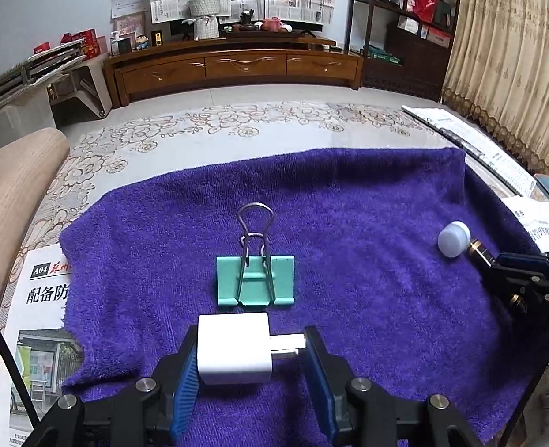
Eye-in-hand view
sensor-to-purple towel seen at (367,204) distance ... 21.3 cm
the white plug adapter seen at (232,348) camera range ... 9.3 cm
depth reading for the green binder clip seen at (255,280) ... 14.1 cm
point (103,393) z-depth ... 7.6 cm
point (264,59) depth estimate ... 165.5 cm
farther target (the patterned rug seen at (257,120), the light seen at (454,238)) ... the patterned rug
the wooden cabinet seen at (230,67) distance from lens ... 164.2 cm
